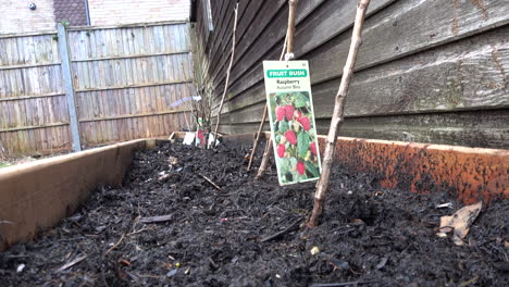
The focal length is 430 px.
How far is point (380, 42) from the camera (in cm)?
58.0
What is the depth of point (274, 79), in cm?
60.9
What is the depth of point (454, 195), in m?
0.487
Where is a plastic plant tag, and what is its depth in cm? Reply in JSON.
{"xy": [292, 121], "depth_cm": 61.4}
